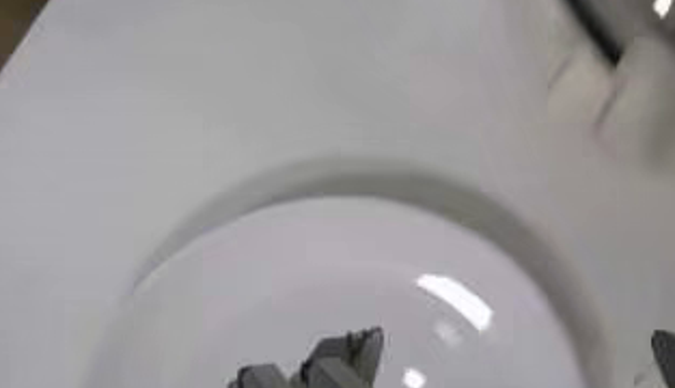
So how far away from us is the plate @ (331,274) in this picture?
around 45.1 cm

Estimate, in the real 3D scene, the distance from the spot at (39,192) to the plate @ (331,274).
around 18.2 cm

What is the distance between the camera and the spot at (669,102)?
around 25.6 cm

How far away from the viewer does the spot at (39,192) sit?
around 47.3 cm

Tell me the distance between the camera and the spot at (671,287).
around 44.9 cm

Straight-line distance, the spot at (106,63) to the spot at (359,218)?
around 18.2 cm

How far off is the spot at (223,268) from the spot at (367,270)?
around 8.6 cm

